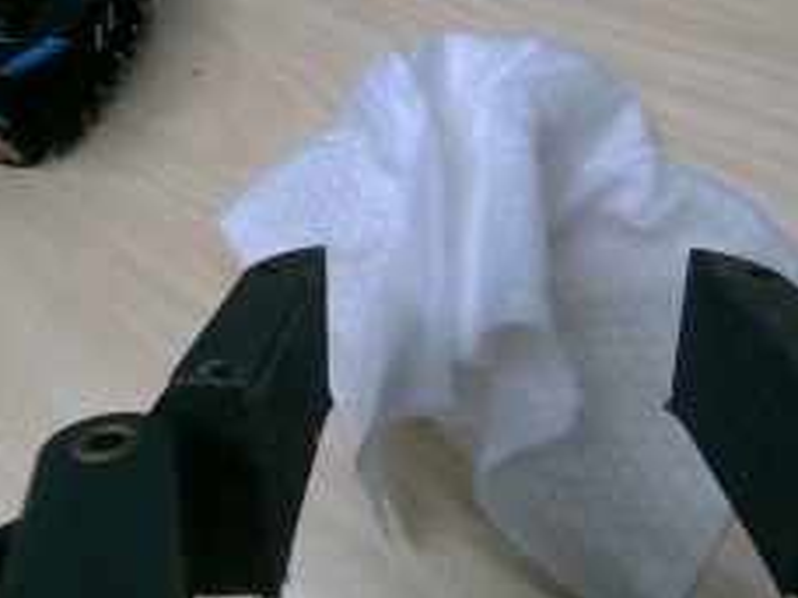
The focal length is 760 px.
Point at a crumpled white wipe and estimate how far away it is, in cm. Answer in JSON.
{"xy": [530, 288], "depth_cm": 11.5}
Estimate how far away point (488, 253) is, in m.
0.12
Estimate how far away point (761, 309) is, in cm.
8.2
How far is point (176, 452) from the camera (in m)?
0.07
